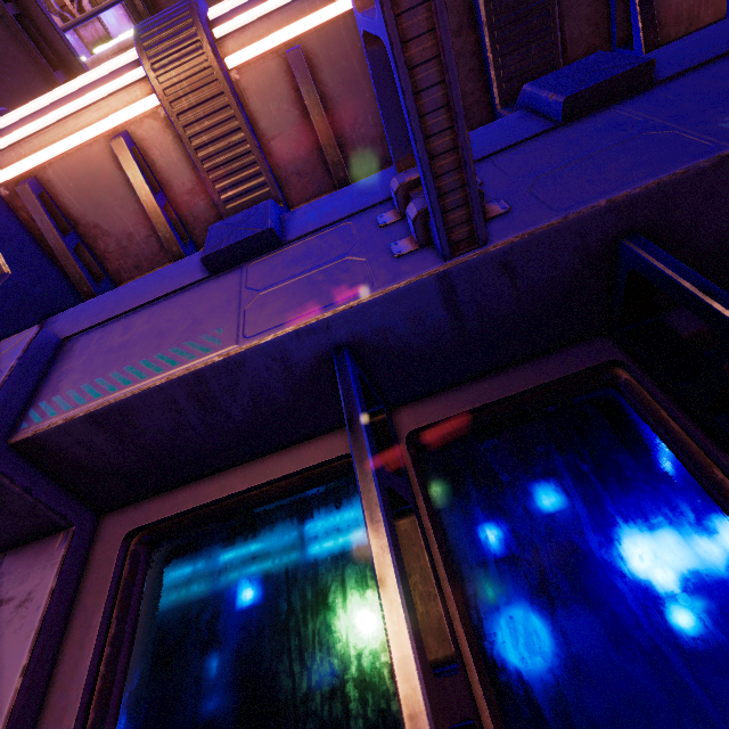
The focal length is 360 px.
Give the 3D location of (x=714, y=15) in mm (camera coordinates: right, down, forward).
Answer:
(2070, -2063, 2154)

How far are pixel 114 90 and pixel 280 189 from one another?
1055mm

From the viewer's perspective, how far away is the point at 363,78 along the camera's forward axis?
217 cm

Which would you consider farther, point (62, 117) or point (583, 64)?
point (62, 117)

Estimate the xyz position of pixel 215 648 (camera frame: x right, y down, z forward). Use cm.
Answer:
(-59, 114, 146)

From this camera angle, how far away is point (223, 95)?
6.83 ft

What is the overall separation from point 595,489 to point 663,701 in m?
0.59

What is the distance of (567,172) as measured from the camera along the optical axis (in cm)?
146

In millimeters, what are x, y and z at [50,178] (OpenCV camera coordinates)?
(-1972, -1171, 2291)

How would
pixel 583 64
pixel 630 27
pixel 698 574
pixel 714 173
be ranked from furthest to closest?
pixel 630 27 → pixel 583 64 → pixel 714 173 → pixel 698 574

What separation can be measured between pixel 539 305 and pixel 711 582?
104 cm

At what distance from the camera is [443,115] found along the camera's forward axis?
3.67 ft

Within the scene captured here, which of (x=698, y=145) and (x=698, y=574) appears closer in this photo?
(x=698, y=574)

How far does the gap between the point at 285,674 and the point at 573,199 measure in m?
2.04

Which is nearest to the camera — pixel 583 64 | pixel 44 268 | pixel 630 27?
pixel 583 64

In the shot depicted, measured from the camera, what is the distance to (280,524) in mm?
1698

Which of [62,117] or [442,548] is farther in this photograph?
[62,117]

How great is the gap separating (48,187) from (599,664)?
11.8ft

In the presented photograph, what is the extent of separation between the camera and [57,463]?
1.65 metres

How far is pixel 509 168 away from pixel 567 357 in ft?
2.87

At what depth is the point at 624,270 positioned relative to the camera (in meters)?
1.37

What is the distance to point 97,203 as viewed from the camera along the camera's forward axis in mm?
2373

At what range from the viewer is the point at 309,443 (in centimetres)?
171
